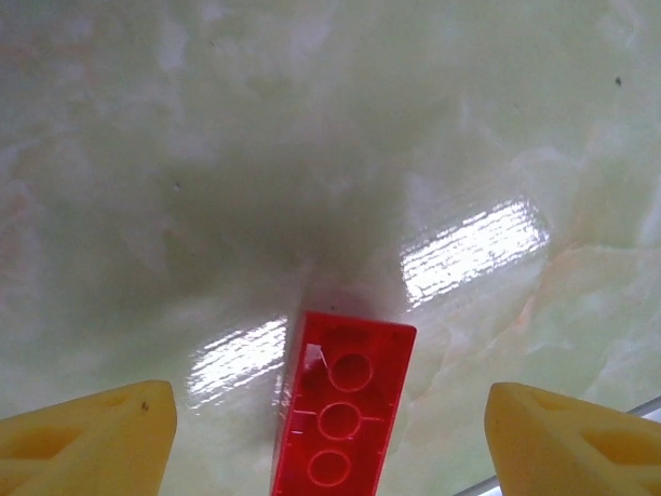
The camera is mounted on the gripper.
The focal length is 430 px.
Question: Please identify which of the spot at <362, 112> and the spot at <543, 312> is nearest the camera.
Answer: I'd say the spot at <362, 112>.

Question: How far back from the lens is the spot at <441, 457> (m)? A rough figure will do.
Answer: I'd say 0.16 m.

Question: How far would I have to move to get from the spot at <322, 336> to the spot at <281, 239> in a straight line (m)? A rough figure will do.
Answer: Somewhere around 0.03 m.

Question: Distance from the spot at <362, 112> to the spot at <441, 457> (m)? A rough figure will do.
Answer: About 0.13 m apart.

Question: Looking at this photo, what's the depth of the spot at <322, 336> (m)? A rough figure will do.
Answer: Somewhere near 0.12 m.

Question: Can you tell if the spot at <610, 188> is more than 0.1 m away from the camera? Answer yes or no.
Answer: Yes.

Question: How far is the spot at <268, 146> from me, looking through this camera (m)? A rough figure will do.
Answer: Close to 0.13 m.

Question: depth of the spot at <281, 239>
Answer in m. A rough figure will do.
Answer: It's about 0.13 m away.

